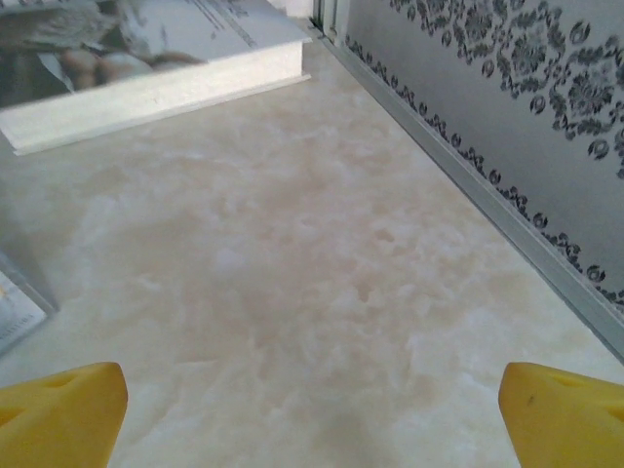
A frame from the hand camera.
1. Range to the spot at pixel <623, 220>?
About 26.2 cm
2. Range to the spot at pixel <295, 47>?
About 36.0 cm
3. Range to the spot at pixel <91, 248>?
About 25.2 cm
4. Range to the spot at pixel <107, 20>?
About 36.5 cm
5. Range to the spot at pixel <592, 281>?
About 28.8 cm
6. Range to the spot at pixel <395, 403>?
About 20.1 cm
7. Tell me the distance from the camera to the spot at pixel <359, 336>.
About 22.3 cm
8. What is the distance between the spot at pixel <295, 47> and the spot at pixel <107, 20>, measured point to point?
About 18.4 cm
